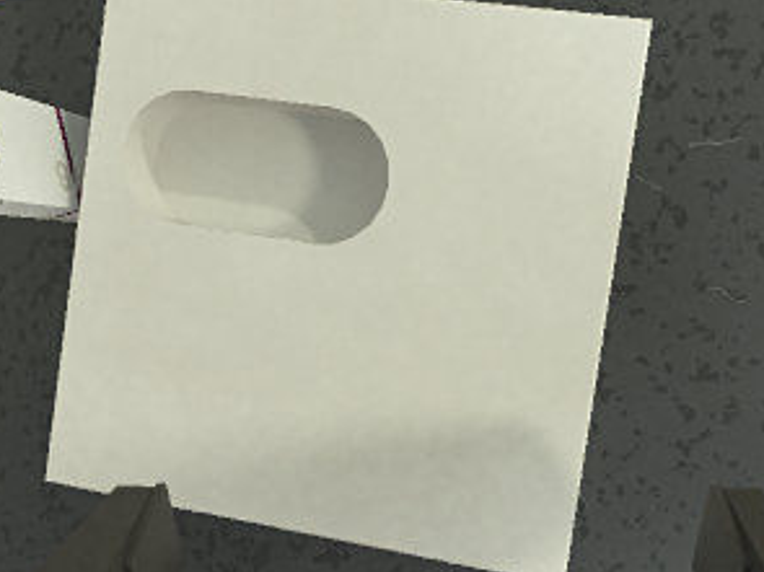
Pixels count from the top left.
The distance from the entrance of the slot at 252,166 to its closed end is 1.2 cm.
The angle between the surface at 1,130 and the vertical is 0 degrees.
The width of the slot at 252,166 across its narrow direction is 2.5 cm.
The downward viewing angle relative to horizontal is 77 degrees.
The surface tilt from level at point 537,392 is 0 degrees.
